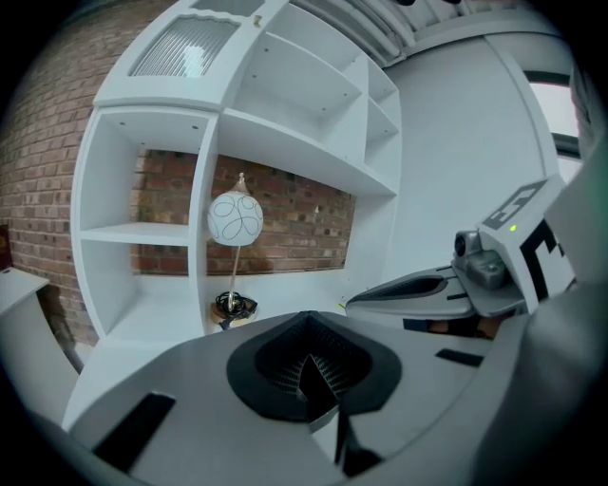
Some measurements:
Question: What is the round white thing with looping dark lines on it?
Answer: It is the shade of a lamp.

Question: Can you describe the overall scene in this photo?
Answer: A fisheye camera looks past a grey and black gripper toward a white shelving unit set against a brick wall. The shelves are mostly empty, and a lamp with a round white shade stands in the open middle section. Smooth pale panels and part of a window are on the right.

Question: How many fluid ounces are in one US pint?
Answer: There are 16 US fluid ounces in one US pint.

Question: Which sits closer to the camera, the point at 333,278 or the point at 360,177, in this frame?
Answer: point at 360,177

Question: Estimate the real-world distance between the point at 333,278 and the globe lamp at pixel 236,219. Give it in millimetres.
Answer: 635

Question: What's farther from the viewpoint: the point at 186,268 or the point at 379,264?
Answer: point at 379,264

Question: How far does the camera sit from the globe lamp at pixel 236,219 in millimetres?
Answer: 291

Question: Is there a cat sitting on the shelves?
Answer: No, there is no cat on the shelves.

